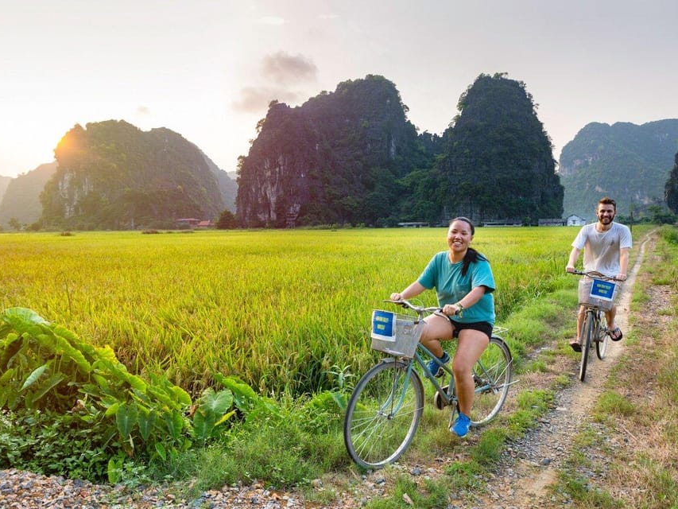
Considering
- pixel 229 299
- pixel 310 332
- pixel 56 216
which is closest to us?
pixel 310 332

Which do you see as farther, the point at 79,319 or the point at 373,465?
the point at 79,319

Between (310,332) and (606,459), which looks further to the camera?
(310,332)

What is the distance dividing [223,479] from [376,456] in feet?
2.89

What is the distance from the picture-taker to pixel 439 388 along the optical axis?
2.62m

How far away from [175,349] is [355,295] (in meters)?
2.64

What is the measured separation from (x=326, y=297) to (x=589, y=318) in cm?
293

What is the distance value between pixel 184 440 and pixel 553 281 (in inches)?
314

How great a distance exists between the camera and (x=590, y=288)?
3.88m

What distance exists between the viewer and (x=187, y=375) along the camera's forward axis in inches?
123

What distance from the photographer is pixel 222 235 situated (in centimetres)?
2953

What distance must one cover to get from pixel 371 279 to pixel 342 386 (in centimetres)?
382

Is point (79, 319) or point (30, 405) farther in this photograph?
point (79, 319)

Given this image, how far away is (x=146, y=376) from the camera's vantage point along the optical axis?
3.12 metres

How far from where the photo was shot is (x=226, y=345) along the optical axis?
3.46 metres

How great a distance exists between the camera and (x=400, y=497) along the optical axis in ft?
6.56

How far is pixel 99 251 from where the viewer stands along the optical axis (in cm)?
1145

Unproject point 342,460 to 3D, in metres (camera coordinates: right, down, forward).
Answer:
(0.02, 1.18, 2.30)

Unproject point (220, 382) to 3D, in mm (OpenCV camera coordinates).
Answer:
(-828, 890, 2765)

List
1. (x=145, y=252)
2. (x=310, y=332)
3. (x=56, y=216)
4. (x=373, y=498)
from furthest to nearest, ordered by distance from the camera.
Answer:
1. (x=56, y=216)
2. (x=145, y=252)
3. (x=310, y=332)
4. (x=373, y=498)

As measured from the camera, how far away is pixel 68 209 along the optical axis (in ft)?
218

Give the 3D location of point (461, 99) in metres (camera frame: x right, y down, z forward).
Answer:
(22.82, -28.94, 76.19)

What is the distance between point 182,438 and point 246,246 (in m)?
13.5
